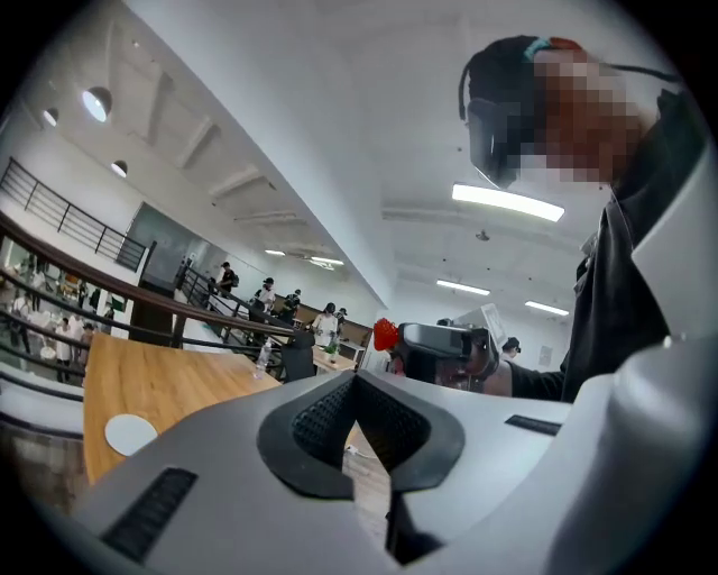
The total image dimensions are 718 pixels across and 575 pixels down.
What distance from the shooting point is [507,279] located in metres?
2.672

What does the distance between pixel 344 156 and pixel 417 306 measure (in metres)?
3.406

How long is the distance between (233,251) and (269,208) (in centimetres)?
217.1

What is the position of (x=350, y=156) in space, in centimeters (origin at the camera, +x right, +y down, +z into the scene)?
(-7.3, -132.3, 145.0)

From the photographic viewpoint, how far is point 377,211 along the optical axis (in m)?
2.260

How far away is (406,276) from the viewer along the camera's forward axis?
4127mm

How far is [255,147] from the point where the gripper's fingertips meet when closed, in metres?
1.210

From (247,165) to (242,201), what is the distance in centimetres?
124.2

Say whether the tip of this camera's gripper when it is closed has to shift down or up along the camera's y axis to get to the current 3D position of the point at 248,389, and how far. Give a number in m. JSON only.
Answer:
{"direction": "down", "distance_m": 0.373}

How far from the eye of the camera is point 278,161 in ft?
2.800

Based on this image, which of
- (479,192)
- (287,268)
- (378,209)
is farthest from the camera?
(287,268)

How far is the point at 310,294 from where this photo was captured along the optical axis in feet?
15.467

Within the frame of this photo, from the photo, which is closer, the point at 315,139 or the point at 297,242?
the point at 315,139

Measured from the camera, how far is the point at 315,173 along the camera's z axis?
3.749 feet

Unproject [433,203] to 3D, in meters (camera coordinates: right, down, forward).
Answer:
(1.004, -1.127, 2.008)

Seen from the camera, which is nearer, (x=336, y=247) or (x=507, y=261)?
(x=336, y=247)

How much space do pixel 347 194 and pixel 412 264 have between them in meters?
2.369

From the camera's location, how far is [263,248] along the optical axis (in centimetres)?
522.5

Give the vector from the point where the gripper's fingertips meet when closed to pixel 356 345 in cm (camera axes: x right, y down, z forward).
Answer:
(-4.9, 132.1, 388.2)

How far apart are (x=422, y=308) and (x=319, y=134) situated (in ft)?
12.315

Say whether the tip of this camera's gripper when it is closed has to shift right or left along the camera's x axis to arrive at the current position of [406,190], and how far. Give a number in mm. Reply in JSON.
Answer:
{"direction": "right", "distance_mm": 623}

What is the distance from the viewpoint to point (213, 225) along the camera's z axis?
363.1 cm

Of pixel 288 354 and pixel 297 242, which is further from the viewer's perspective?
pixel 297 242

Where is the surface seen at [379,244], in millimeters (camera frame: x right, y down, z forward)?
(337, -686, 2558)

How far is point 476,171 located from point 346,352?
3.937 metres

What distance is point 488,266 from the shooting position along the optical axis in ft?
8.614

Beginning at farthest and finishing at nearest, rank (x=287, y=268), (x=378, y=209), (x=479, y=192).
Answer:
(x=287, y=268) → (x=378, y=209) → (x=479, y=192)
